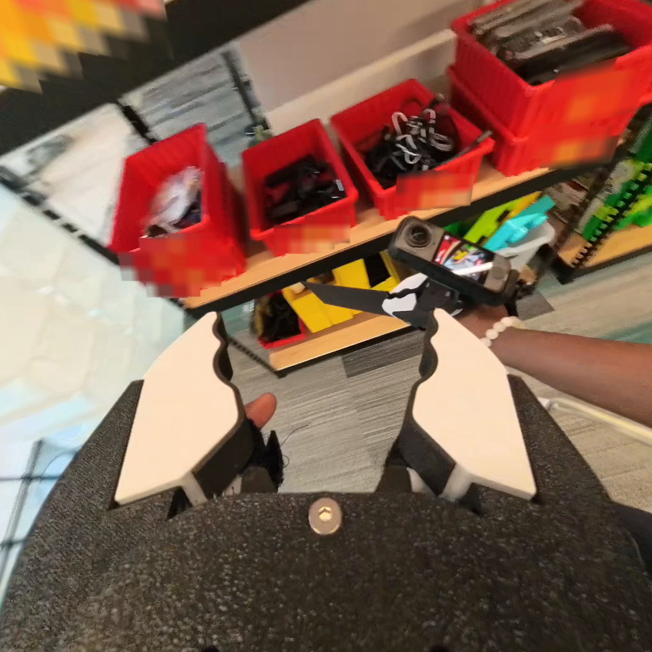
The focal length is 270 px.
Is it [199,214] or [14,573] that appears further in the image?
[199,214]

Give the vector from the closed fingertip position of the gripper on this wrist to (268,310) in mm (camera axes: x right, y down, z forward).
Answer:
(-278, -67, 1169)

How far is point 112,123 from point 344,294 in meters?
5.278

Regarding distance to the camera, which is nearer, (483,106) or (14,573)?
(14,573)

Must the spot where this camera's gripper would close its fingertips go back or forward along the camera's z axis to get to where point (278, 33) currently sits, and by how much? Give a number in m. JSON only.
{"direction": "forward", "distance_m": 0.698}

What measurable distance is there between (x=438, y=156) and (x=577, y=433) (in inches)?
39.87

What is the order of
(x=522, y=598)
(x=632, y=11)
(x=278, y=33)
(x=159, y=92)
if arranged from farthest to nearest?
(x=159, y=92) > (x=278, y=33) > (x=632, y=11) > (x=522, y=598)

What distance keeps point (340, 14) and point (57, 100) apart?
90.7 centimetres

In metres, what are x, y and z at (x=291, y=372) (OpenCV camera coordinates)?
(-0.169, 0.227, 1.339)

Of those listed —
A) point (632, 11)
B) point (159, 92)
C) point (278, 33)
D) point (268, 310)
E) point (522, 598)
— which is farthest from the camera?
point (159, 92)

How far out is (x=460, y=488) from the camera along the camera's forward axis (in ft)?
0.201

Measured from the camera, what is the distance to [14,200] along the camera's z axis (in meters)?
0.979

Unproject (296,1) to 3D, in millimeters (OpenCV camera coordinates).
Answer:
(-36, -392, 330)

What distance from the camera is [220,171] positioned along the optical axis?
31.89 inches

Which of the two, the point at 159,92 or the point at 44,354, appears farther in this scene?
the point at 159,92

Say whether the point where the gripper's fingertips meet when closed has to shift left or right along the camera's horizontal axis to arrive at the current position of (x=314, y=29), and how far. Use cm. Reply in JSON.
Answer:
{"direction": "left", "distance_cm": 3.7}

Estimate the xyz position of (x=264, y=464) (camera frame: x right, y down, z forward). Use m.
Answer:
(-0.034, 0.076, 0.150)

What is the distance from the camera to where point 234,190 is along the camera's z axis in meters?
0.913

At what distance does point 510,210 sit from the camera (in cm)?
81.3

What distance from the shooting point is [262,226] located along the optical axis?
2.411 ft

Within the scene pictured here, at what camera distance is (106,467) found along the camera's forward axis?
62 mm

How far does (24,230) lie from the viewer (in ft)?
3.188

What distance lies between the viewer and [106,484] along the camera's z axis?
2.31 inches

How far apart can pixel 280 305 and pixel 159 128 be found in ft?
11.000

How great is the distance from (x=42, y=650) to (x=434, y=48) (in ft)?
4.688

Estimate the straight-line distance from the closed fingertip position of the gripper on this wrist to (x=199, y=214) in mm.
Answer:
755

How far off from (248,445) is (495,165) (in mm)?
888
